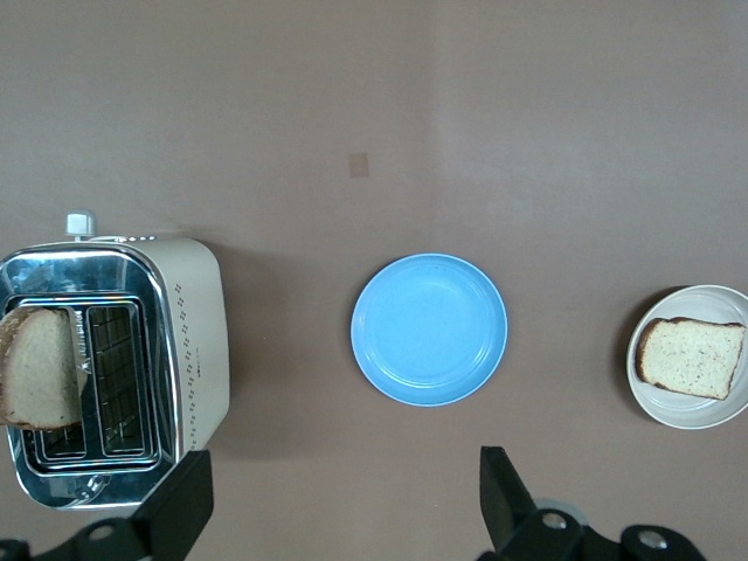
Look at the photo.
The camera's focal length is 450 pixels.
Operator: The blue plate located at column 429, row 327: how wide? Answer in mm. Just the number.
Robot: 199
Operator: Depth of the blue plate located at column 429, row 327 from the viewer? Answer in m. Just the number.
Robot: 0.588
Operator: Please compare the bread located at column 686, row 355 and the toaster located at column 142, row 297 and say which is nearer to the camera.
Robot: toaster
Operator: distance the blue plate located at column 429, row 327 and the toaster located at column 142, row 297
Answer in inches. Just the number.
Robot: 13.3
